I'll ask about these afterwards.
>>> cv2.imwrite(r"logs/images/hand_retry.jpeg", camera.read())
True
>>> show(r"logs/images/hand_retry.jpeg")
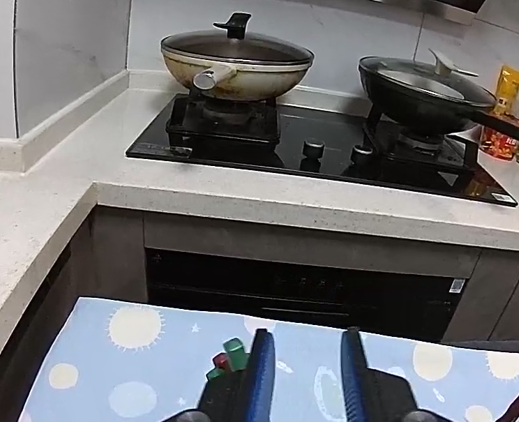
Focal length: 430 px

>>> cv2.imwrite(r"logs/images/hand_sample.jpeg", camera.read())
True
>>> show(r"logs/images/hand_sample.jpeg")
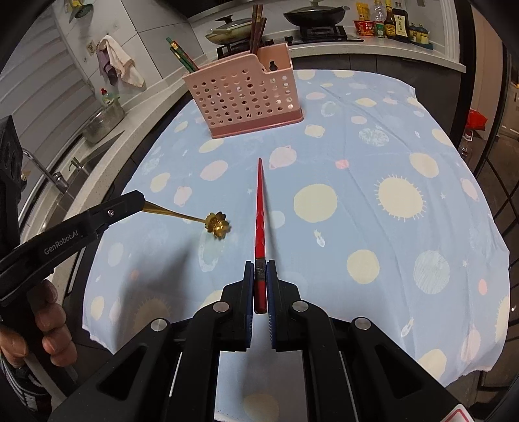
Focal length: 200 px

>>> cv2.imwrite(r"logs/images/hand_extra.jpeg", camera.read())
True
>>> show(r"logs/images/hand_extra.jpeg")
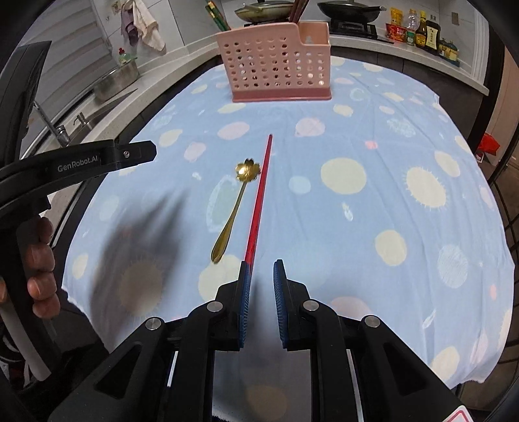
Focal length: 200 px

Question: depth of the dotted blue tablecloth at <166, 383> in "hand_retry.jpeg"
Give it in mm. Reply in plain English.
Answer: The dotted blue tablecloth at <166, 383> in "hand_retry.jpeg" sits about 397 millimetres away.

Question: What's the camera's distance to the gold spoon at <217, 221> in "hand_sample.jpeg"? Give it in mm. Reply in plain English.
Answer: Close to 228 millimetres.

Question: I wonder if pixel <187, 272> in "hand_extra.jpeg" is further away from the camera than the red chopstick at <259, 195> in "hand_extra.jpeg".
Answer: no

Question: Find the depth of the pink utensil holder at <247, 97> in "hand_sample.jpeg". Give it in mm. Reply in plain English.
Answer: I'd estimate 296 millimetres.

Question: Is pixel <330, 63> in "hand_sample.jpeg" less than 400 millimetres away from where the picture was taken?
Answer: no

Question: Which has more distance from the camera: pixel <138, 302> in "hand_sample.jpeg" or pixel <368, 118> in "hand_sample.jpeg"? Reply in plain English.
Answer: Pixel <368, 118> in "hand_sample.jpeg" is more distant.

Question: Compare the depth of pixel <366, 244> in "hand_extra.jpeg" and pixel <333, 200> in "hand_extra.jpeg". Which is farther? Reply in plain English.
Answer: Pixel <333, 200> in "hand_extra.jpeg" is the farther one.

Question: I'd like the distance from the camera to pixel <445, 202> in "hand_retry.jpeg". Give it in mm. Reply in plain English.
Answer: The camera is 725 millimetres from pixel <445, 202> in "hand_retry.jpeg".

